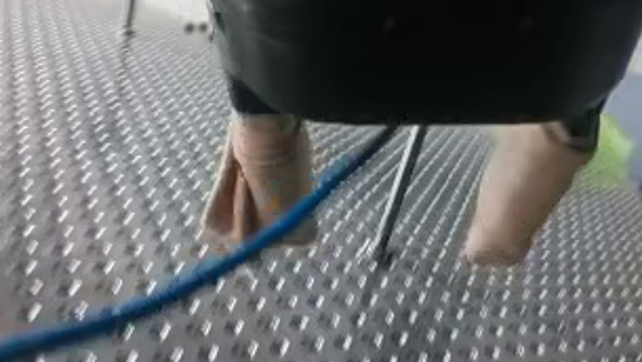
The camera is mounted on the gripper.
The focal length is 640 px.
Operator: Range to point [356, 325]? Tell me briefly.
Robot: The range from the camera to point [356, 325] is 27.7 cm.
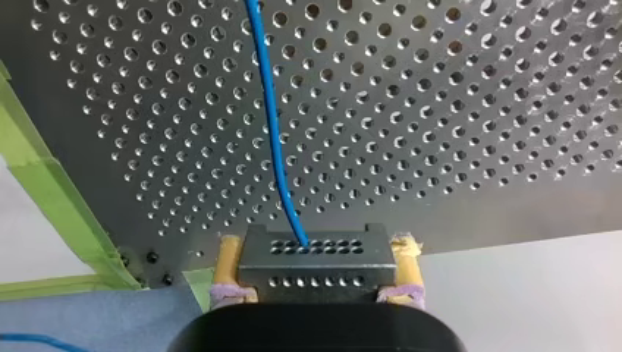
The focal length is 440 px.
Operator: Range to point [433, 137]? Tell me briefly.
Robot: The range from the camera to point [433, 137] is 31.1 cm.
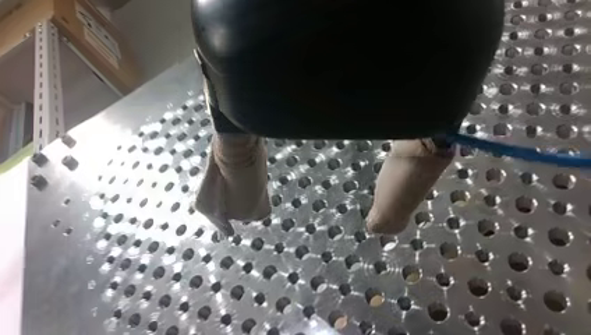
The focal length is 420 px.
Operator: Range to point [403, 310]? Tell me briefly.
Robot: The range from the camera to point [403, 310] is 18.4 cm.
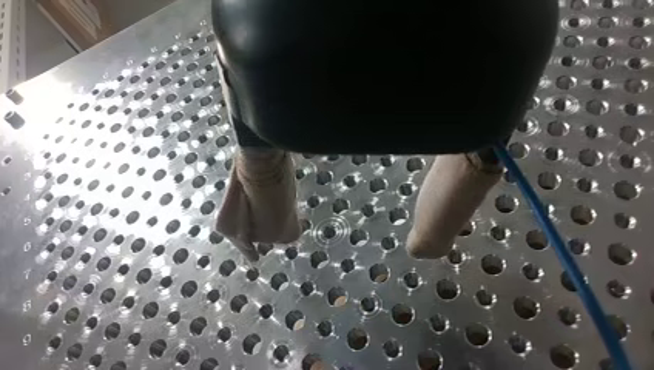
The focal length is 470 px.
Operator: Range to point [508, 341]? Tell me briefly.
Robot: The range from the camera to point [508, 341] is 16.5 cm.
